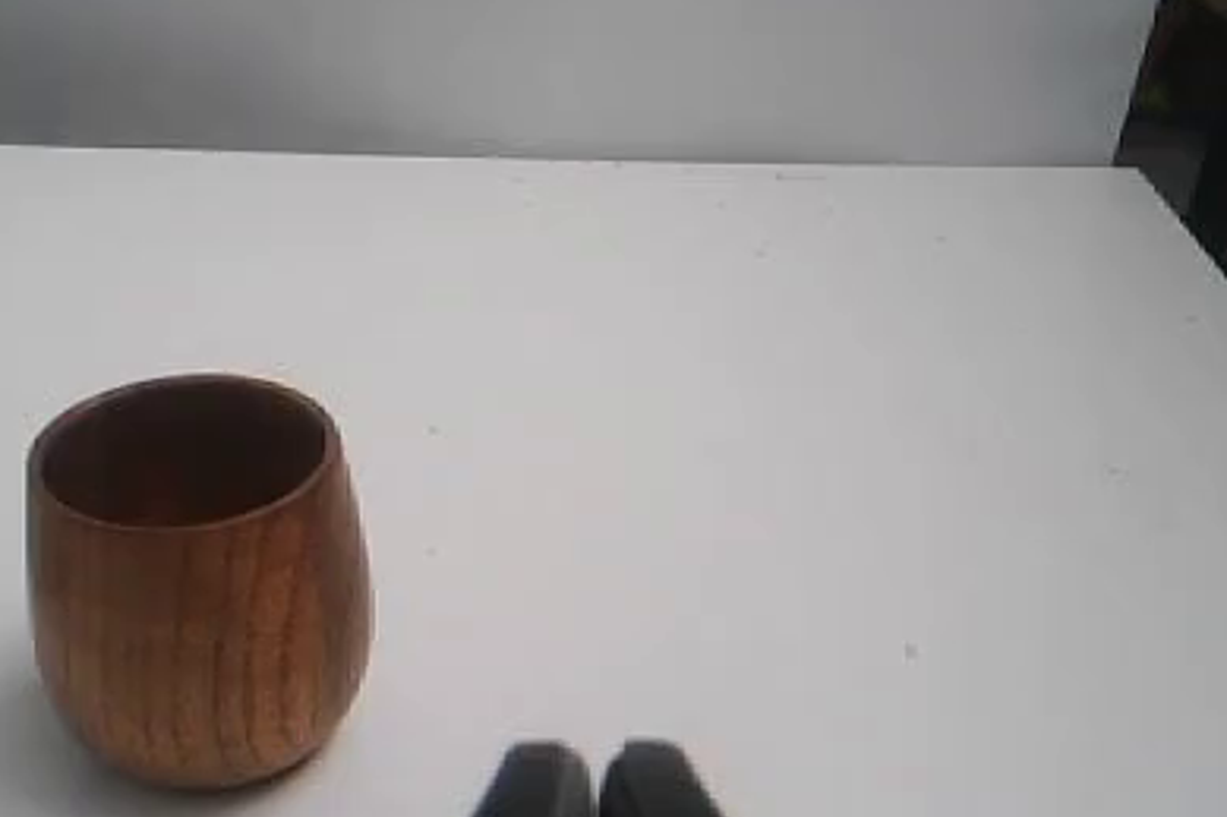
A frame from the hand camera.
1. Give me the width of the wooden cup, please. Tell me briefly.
Close to 2.8 in.
